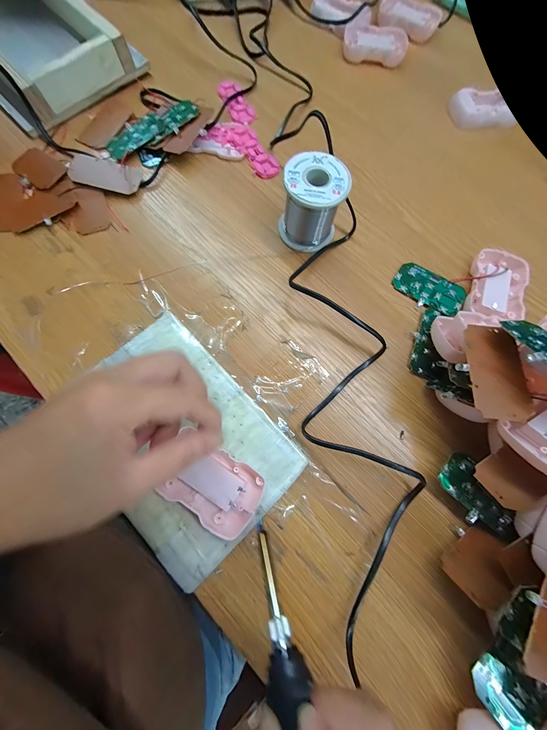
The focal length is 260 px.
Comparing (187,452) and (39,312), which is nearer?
(187,452)

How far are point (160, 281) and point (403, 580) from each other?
354mm

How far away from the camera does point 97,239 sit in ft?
0.939

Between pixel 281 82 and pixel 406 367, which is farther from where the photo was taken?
pixel 281 82

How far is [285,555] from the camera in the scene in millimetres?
216

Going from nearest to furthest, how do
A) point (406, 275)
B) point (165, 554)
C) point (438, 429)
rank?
1. point (165, 554)
2. point (438, 429)
3. point (406, 275)

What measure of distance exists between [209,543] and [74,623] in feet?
0.357

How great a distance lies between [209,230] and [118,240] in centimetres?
10.2

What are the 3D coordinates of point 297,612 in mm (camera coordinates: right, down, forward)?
(19, 197, 206)

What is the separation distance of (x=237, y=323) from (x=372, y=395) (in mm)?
153

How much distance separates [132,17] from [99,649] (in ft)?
2.644

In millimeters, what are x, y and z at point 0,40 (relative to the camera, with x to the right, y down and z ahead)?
(-401, -476, 381)

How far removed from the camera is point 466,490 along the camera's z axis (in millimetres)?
218

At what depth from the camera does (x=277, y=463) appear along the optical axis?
0.748 feet

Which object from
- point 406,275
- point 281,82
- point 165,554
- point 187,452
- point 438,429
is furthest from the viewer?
point 281,82

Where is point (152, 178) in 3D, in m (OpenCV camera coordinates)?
(-0.142, -0.219, 0.305)

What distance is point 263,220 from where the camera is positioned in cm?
29.8

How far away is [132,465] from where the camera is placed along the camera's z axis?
12.6 centimetres

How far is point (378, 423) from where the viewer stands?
9.71 inches

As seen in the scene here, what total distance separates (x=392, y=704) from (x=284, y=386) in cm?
25.6

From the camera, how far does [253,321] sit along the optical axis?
0.268 m

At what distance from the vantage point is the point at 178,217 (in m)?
0.300

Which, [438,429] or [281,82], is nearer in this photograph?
[438,429]
